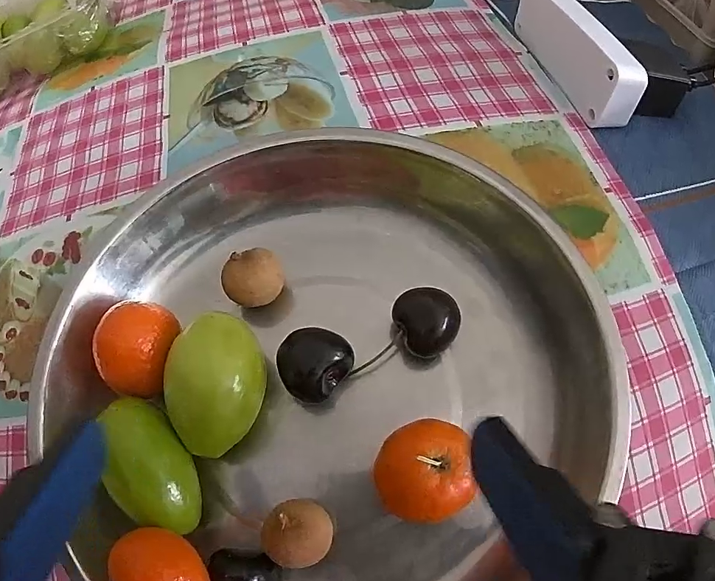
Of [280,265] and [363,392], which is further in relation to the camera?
[280,265]

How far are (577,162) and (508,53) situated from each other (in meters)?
0.105

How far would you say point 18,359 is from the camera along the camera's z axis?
187mm

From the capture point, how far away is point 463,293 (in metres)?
0.196

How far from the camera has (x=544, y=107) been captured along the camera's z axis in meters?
0.253

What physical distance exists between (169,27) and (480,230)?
31.2 centimetres

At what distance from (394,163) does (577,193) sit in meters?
0.106

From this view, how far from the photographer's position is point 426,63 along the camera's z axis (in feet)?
0.890

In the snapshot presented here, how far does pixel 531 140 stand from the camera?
0.240 meters

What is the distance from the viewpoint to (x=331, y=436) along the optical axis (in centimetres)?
17.3

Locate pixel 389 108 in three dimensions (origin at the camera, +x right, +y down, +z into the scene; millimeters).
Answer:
(22, -107, 253)

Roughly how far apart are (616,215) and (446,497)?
0.174m

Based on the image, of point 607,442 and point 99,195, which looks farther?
point 99,195

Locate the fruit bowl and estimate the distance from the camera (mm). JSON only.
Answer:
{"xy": [545, 259], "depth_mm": 175}

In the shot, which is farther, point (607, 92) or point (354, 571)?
point (607, 92)

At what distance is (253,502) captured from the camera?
161 millimetres

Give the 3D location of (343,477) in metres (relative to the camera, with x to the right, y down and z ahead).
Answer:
(-0.004, 0.072, 0.166)

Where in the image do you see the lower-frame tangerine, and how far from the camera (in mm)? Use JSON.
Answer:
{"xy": [423, 469], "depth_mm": 138}

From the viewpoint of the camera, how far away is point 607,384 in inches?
5.77
